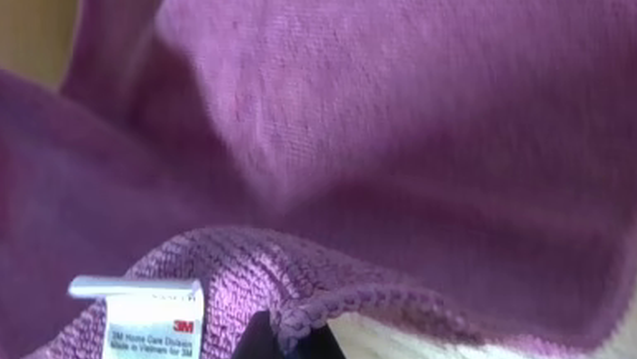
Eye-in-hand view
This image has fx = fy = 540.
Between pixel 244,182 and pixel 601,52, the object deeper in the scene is pixel 244,182.
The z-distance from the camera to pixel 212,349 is 113 mm.
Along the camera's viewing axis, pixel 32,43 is 371 mm out.
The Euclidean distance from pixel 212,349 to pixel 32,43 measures 346 mm.
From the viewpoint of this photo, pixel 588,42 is 139 mm away.
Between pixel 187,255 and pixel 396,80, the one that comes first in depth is pixel 187,255.
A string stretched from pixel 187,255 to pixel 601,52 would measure 113 mm.
